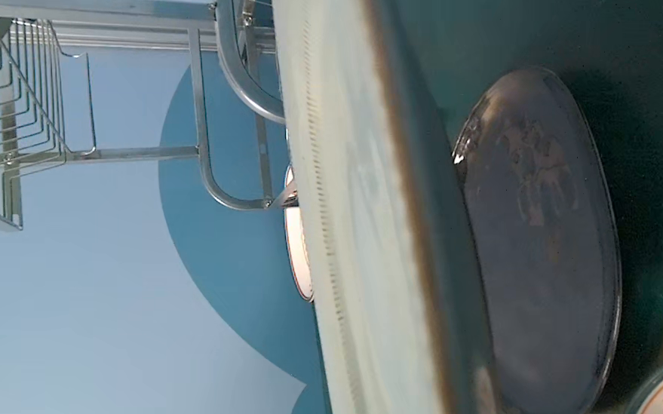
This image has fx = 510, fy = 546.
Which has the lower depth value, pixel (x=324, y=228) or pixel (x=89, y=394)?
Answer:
That would be pixel (x=324, y=228).
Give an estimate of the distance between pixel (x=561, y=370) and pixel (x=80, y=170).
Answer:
roughly 78.9 cm
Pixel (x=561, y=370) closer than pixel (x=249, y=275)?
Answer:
yes
